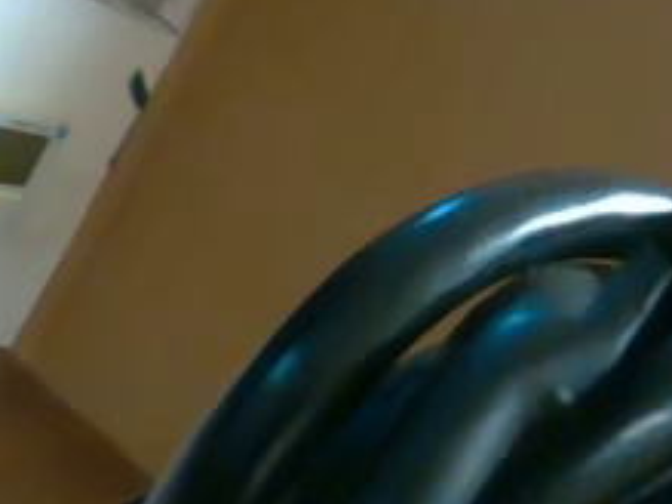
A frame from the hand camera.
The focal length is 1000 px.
how far the surface at (x=102, y=259) from the surface at (x=547, y=164) 0.433 meters
What is the direct line distance between the surface at (x=547, y=75) and the surface at (x=618, y=35)? 0.056 meters
For the log: distance between the surface at (x=612, y=139) and the surface at (x=526, y=410)? 0.803 meters
Tell me the distance from the viewpoint to the surface at (x=102, y=259). 1.009 meters
So how far away from us is the surface at (x=148, y=189) in this picture? 0.995 meters
Depth check: is the surface at (x=526, y=410) in front of the surface at (x=547, y=164) from the camera's point of view? Yep
the depth at the surface at (x=612, y=139)? 0.850 meters
